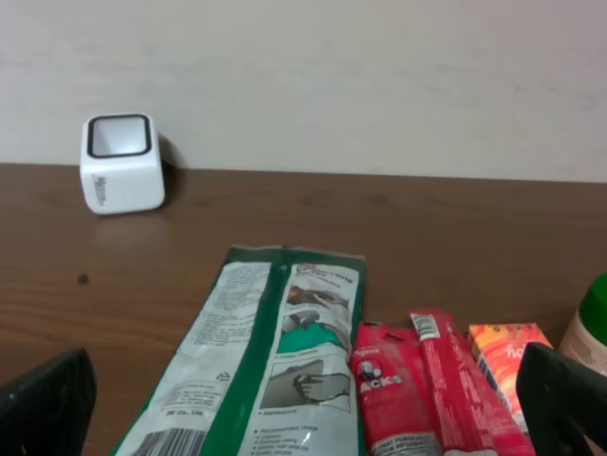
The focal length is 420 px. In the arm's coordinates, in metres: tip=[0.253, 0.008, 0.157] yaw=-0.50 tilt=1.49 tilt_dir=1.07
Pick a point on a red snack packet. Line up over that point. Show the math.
Red snack packet: pixel (386, 360)
Spot straight below the gripper: below the picture
Offset right in the picture ≈ 0.057 m
Offset up in the picture ≈ 0.137 m
Picture right, in the arm's axes = (cos(yaw), sin(yaw)) = (cos(-0.50), sin(-0.50)) = (0.878, -0.479)
Picture up, in the arm's axes = (-sin(yaw), cos(yaw)) = (0.479, 0.878)
Move = offset right × picture right + offset up × picture up = 0.057 × (0.878, -0.479) + 0.137 × (0.479, 0.878) = (0.116, 0.093) m
Goal = tip + move = (0.253, 0.008) + (0.116, 0.093) = (0.369, 0.101) m
Length of the move = √(0.116² + 0.093²) = 0.149 m
Lined up already (within 0.02 m)? 0.149 ≥ 0.02, so no
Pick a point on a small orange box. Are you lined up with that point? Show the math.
Small orange box: pixel (498, 341)
Spot straight below the gripper: below the picture
Offset right in the picture ≈ 0.142 m
Offset up in the picture ≈ 0.159 m
Picture right, in the arm's axes = (cos(yaw), sin(yaw)) = (cos(-0.50), sin(-0.50)) = (0.878, -0.479)
Picture up, in the arm's axes = (-sin(yaw), cos(yaw)) = (0.479, 0.878)
Move = offset right × picture right + offset up × picture up = 0.142 × (0.878, -0.479) + 0.159 × (0.479, 0.878) = (0.201, 0.072) m
Goal = tip + move = (0.253, 0.008) + (0.201, 0.072) = (0.454, 0.080) m
Length of the move = √(0.201² + 0.072²) = 0.214 m
Lined up (within 0.02 m)? 0.214 ≥ 0.02, so no
